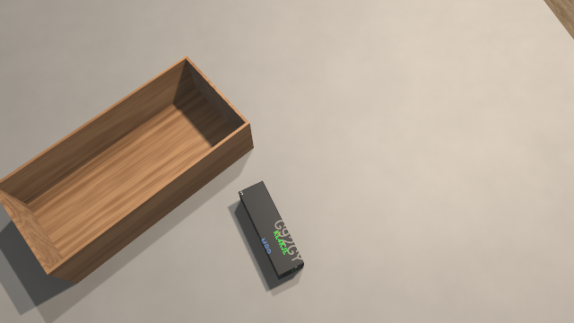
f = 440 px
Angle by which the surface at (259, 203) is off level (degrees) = 0
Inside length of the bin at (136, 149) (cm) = 24
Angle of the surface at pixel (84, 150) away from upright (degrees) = 0
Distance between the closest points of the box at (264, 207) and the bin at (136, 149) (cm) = 4
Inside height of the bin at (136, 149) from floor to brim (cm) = 6
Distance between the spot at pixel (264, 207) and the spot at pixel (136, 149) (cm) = 18
